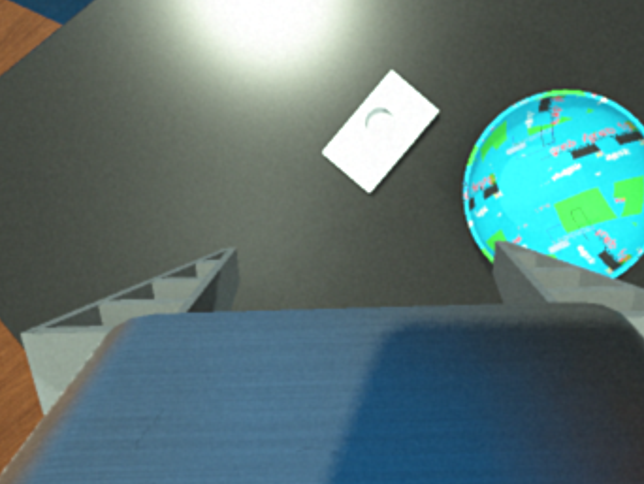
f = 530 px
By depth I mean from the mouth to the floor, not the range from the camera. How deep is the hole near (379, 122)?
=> 0.9 cm
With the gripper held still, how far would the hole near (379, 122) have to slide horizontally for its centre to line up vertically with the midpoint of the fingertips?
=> 5.5 cm
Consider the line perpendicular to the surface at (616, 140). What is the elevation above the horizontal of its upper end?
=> 34 deg
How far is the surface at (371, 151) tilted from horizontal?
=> 0 deg
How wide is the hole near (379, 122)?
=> 2.0 cm
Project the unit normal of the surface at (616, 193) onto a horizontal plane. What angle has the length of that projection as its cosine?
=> 43 deg
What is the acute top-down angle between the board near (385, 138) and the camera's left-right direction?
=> 50 deg
